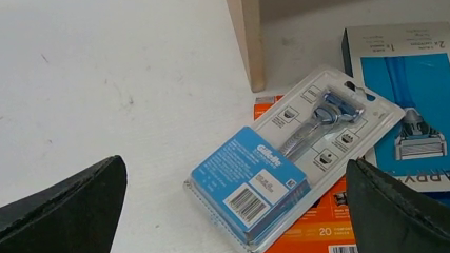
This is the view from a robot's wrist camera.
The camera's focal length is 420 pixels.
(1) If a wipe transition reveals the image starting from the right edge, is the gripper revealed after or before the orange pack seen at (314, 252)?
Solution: after
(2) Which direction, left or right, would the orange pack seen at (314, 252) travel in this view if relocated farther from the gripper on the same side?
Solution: right
